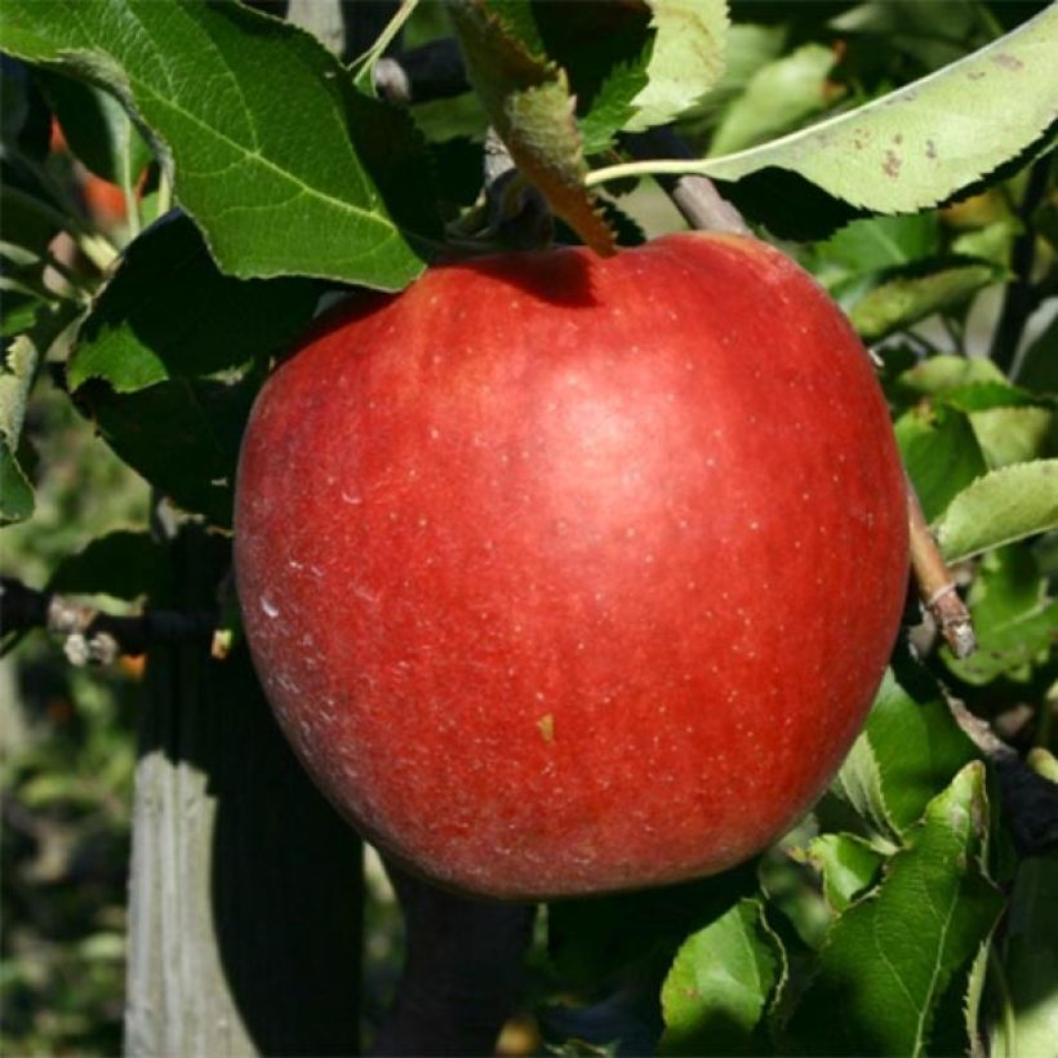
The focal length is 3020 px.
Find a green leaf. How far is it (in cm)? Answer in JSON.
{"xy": [185, 314], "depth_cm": 37.8}
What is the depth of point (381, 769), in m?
0.36
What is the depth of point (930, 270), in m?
0.49
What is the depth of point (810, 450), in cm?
35.3
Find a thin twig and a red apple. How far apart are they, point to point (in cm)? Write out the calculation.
Thin twig: at (688, 186), depth ≈ 39.3 cm
Red apple: at (576, 559), depth ≈ 34.4 cm
Difference across the image ≈ 5.0 cm
Depth difference = 39.3 - 34.4 = 4.9 cm
Distance = √(difference across the image² + depth difference²) = √(5.0² + 4.9²) = 7.0 cm
